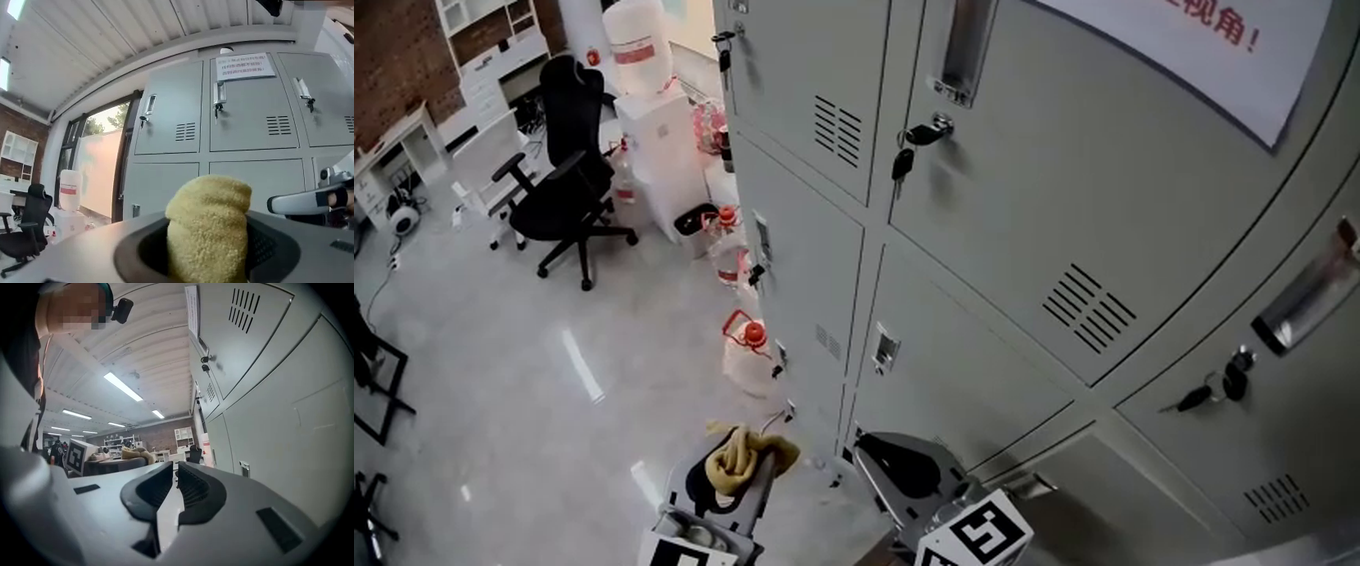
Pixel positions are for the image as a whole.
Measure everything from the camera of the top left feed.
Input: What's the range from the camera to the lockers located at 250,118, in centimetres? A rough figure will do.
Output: The lockers located at 250,118 sits about 32 centimetres away.
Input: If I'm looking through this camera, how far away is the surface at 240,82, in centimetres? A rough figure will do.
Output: 38 centimetres.
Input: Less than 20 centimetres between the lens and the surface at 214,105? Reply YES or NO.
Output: NO
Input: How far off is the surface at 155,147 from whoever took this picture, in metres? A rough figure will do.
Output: Looks like 0.44 metres.
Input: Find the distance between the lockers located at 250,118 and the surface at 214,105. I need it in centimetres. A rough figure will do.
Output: It comes to 13 centimetres.
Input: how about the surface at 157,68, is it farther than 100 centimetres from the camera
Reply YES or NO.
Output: YES
